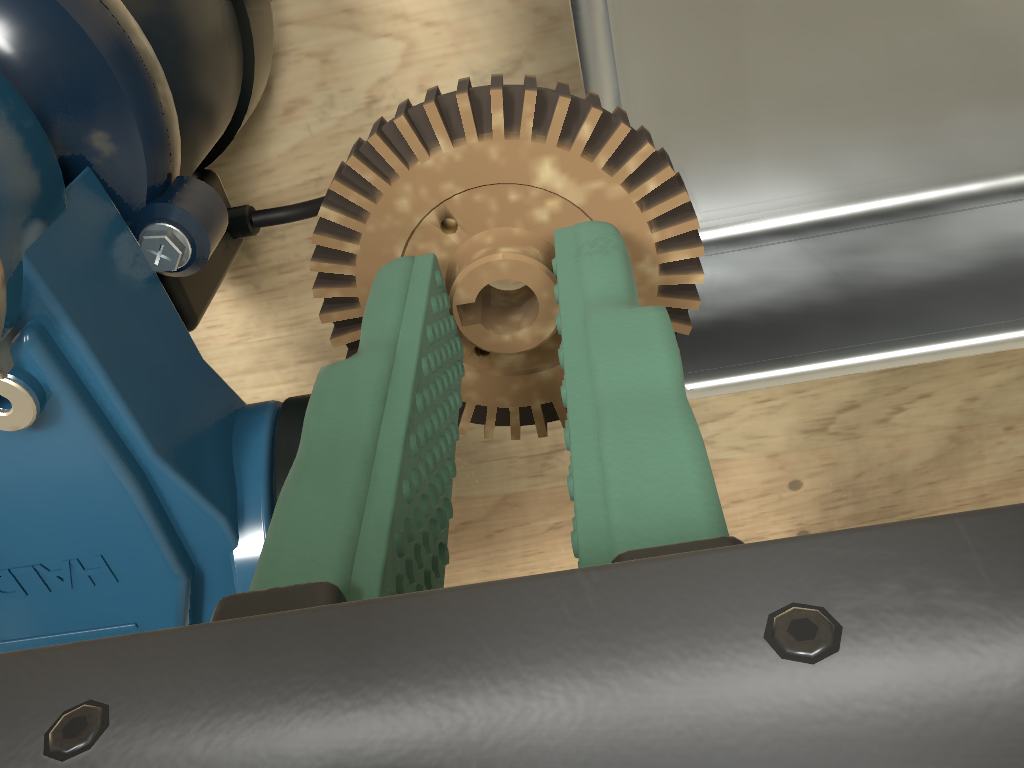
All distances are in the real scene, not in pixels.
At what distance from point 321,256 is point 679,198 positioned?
60 millimetres

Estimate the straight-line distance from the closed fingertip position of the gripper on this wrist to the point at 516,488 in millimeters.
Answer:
358

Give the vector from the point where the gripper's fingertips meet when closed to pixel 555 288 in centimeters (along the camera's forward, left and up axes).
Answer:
(-2.1, -0.7, -0.2)

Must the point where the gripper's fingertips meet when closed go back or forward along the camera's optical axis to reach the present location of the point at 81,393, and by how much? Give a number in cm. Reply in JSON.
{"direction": "forward", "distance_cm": 6.8}

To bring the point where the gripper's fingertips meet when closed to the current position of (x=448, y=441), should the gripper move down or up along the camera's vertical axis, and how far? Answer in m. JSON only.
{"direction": "down", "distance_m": 0.023}

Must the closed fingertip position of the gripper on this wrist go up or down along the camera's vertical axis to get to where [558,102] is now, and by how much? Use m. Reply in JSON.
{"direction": "up", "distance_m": 0.027}

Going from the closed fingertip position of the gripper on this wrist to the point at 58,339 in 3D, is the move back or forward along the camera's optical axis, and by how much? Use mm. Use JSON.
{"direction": "forward", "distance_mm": 62}

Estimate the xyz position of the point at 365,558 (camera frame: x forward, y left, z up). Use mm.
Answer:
(92, 15, -18)

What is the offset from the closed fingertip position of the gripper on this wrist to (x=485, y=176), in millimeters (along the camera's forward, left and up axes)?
(-9, 3, 17)

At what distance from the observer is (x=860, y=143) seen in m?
0.310

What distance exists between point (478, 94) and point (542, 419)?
0.061m

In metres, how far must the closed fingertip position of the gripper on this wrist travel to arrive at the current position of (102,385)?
0.122

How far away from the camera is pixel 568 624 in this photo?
63 millimetres

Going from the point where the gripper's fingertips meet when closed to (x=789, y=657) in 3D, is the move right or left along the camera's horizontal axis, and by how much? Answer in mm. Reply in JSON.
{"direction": "right", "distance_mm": 18}

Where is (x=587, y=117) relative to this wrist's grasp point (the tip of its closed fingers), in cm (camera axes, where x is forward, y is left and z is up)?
(-1.4, -1.2, 2.5)

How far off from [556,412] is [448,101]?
0.062m

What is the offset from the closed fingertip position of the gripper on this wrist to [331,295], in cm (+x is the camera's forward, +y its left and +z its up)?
(0.4, 3.0, 0.0)

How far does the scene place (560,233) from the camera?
0.468 feet

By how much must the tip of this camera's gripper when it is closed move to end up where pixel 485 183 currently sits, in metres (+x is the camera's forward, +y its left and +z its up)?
(-0.008, 0.003, 0.016)

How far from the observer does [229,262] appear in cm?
34.0
